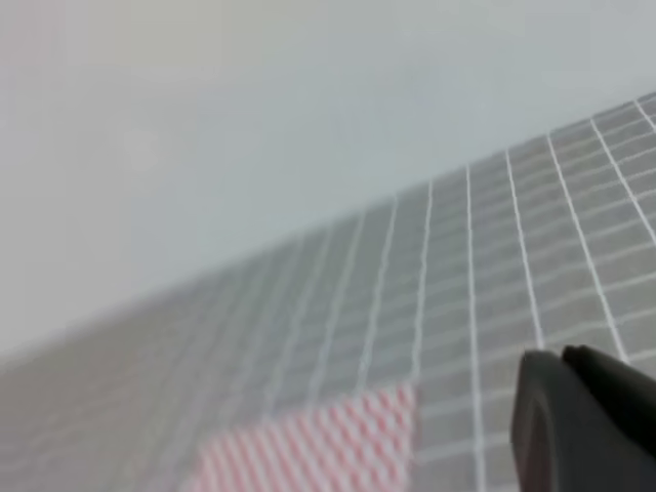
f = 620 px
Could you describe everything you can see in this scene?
A grey surface with thin white lines running across it stretches under a plain, pale grey background, and the view is tilted. Near the bottom lies a flat patch with pale red or pink and white stripes or checks. A dark, rounded object pokes in at the lower right corner, and much of the picture is blurry.
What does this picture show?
It shows a tilted, blurry view of a grey surface with white lines, a pinkish patterned patch lying on it, and a dark object at the lower right edge.
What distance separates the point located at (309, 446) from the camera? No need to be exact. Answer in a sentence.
Along the camera's viewing axis, the point located at (309, 446) is 46 cm out.
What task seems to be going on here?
No clear task can be made out, though it may involve the pinkish patterned patch on the grey surface.
